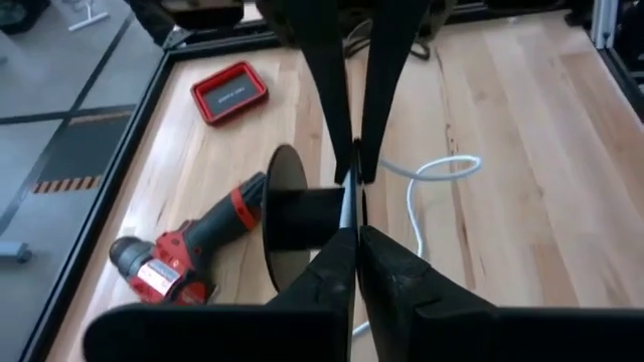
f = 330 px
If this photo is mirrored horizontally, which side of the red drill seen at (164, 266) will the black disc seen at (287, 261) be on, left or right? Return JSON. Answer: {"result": "left"}
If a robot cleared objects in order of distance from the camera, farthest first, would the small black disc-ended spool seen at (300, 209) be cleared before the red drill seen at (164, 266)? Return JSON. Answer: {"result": "no"}
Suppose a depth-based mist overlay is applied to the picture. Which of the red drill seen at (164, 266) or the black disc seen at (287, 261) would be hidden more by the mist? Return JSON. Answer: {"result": "the red drill"}
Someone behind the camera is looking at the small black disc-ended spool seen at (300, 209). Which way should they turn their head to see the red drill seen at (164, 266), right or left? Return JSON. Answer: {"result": "left"}
